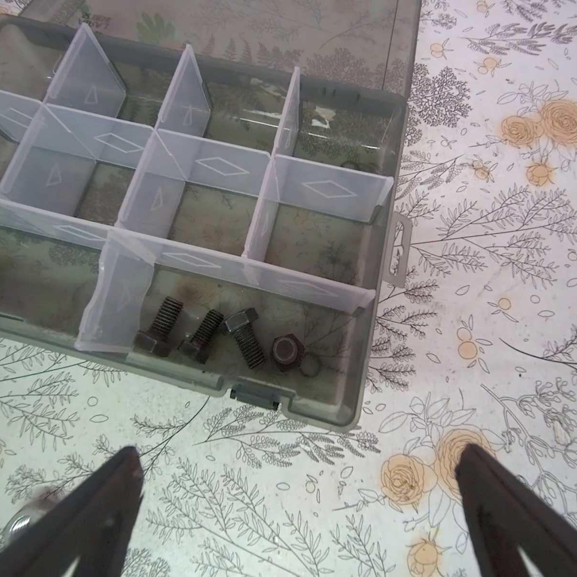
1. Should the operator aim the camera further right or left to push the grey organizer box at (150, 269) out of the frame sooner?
right
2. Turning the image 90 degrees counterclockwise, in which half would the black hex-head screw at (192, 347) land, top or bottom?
bottom
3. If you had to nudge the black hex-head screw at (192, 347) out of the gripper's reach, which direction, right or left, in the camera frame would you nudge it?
left
